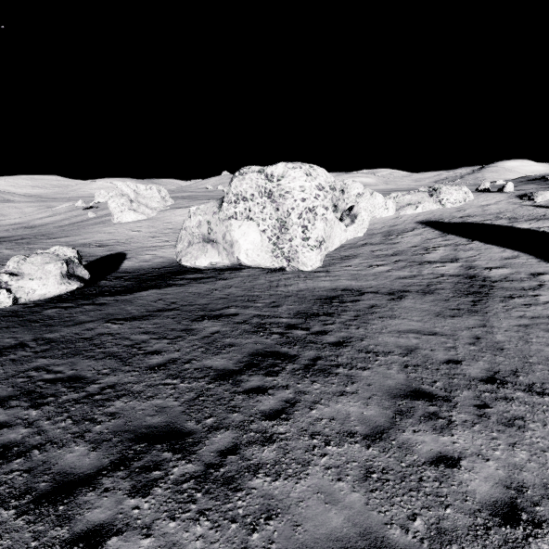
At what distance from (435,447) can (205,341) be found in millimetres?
7290

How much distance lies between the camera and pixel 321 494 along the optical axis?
4725 millimetres

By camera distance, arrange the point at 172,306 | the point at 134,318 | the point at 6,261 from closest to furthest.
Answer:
the point at 134,318
the point at 172,306
the point at 6,261

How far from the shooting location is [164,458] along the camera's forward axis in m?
5.38

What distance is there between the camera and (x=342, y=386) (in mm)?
7639

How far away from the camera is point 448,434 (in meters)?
6.04

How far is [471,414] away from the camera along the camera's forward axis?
21.7 feet

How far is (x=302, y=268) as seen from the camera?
67.7ft

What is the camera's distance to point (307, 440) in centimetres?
585

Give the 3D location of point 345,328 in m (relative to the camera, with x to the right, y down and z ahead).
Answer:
(2.65, 2.06, 11.23)

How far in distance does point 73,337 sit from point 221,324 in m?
5.54

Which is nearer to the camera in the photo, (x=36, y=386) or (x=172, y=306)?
(x=36, y=386)

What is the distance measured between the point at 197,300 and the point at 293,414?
10.1 meters

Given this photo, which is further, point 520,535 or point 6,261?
point 6,261

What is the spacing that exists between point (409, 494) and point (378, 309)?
8.98 meters

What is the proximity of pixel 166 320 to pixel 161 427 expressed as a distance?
271 inches

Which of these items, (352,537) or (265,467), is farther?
(265,467)

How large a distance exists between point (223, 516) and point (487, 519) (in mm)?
3897

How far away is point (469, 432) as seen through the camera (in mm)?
6095

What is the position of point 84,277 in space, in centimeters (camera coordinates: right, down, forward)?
(-1314, 25, 2013)

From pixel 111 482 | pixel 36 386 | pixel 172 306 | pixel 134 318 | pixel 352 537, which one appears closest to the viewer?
pixel 352 537

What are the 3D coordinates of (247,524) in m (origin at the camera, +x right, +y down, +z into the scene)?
(-0.41, 3.67, 4.25)

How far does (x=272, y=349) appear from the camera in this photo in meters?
9.72
